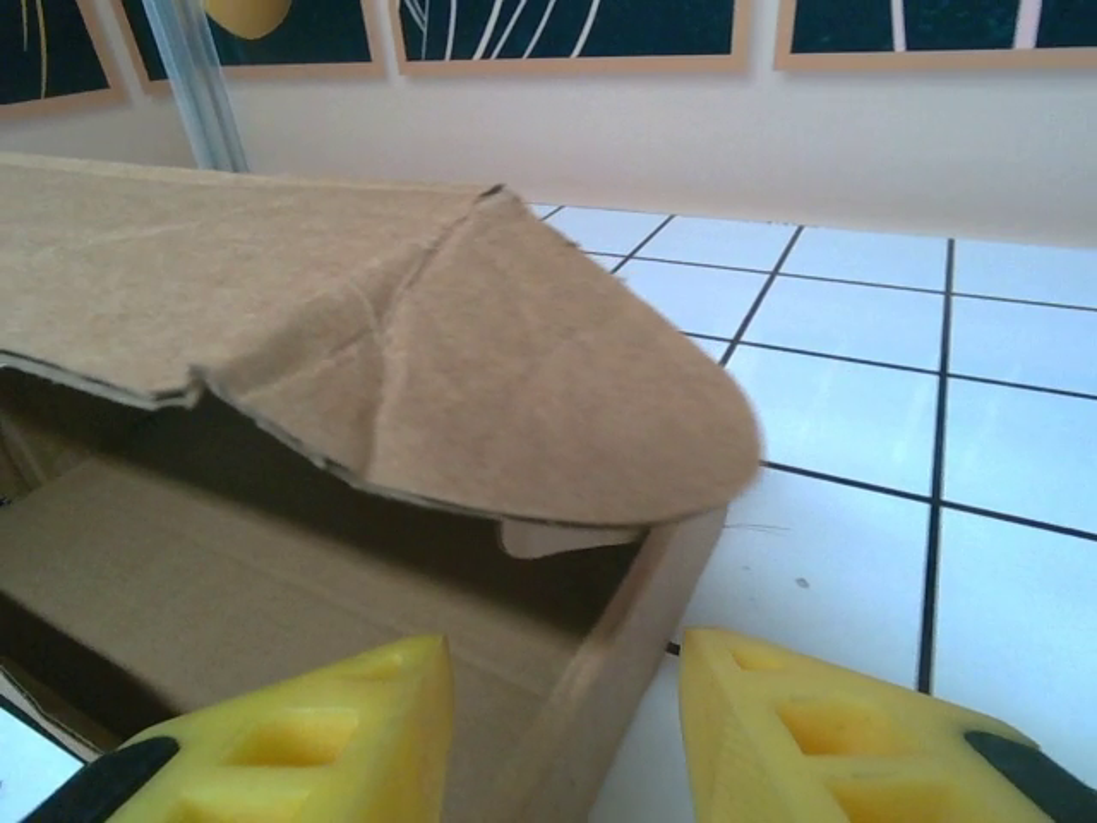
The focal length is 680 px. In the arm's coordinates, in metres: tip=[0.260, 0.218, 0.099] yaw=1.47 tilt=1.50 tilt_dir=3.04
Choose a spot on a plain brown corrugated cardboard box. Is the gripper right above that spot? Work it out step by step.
Plain brown corrugated cardboard box: at (283, 424)
Going straight down, the gripper lands at: (563, 668)
Offset right in the image ≈ -0.016 m
Offset up in the image ≈ -0.022 m (measured in the arm's xy plane; from this camera angle, the point appears above the landing spot)
Image right, in the arm's axes = (cos(yaw), sin(yaw)) = (cos(1.47), sin(1.47)) = (0.101, 0.995)
Image up, in the arm's axes = (-sin(yaw), cos(yaw)) = (-0.995, 0.101)
Move = offset right · image right + offset up · image up = -0.016 · (0.101, 0.995) + (-0.022) · (-0.995, 0.101) = (0.020, -0.018) m
New position = tip + move = (0.260, 0.218) + (0.020, -0.018) = (0.280, 0.200) m
Distance to move = √(0.020² + (-0.018)²) = 0.027 m
Lined up (within 0.02 m)? 0.027 ≥ 0.02, so no
